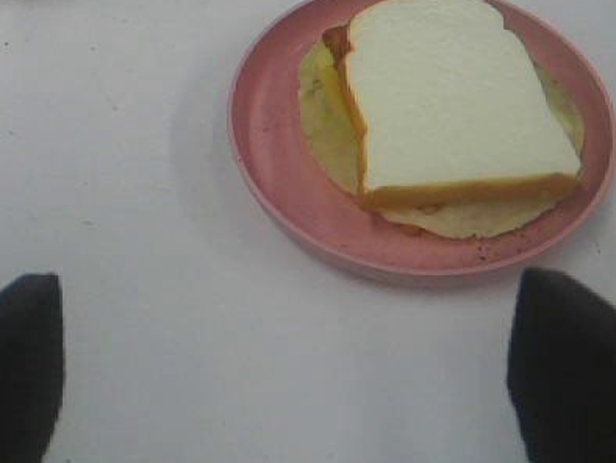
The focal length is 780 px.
(1) is the gripper right of the sandwich at pixel <452, 100>
Solution: No
(2) would 38 centimeters of forward travel leave the gripper short of the sandwich at pixel <452, 100>
Solution: No
